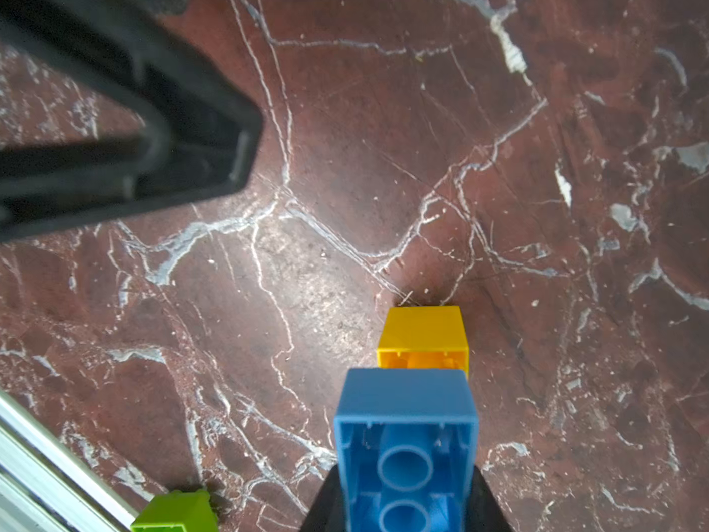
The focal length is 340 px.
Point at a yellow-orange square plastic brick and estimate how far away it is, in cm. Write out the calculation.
Position in the image: (422, 326)
Edges: (381, 333), (467, 342)
Apparent span = √((467 − 381)² + (342 − 333)²) = 86 px
Real span ≈ 3.2 cm
Depth = focal length × real span / apparent span = 340 × 3.2 / 86 = 12.7 cm
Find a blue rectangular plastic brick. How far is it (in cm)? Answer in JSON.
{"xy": [406, 441], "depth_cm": 7.7}
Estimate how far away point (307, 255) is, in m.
0.15
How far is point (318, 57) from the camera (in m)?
0.13
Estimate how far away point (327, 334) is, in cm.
16.5
